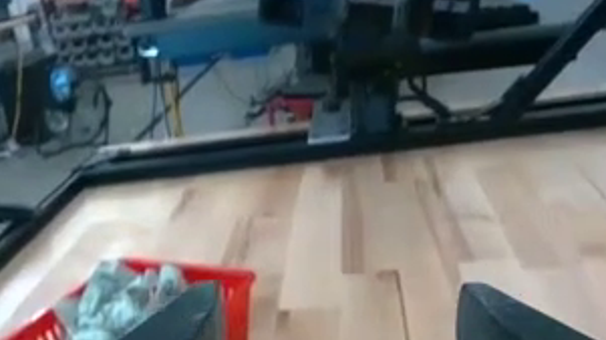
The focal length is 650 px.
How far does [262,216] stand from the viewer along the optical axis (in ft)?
1.528

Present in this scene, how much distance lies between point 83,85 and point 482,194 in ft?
10.497

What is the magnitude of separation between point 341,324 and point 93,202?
28.0cm

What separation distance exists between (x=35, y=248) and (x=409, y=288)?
0.294 metres

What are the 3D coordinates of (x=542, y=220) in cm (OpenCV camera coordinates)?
(15.0, 3.2, 41.2)

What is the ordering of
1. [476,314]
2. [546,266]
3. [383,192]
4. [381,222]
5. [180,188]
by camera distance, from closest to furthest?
[476,314] < [546,266] < [381,222] < [383,192] < [180,188]

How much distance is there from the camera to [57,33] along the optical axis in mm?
3114

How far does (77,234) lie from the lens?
49.3cm

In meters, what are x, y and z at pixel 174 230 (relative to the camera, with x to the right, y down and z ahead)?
(-0.093, 0.044, 0.465)

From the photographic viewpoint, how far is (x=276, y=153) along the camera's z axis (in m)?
0.569

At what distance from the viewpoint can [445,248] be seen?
0.398 m

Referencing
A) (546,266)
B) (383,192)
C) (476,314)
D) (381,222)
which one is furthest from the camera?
(383,192)

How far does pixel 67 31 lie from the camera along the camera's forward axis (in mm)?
3106

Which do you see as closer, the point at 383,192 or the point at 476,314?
the point at 476,314

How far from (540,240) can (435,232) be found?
0.204 feet

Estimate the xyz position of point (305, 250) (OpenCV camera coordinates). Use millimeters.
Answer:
(1, 52, 418)

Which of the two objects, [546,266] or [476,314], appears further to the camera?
[546,266]

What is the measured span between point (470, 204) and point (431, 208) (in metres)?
0.026

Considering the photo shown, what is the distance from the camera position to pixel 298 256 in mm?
411

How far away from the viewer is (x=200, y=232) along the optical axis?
0.460 m

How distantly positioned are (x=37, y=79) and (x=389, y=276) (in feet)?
10.031

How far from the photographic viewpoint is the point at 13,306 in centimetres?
41.9
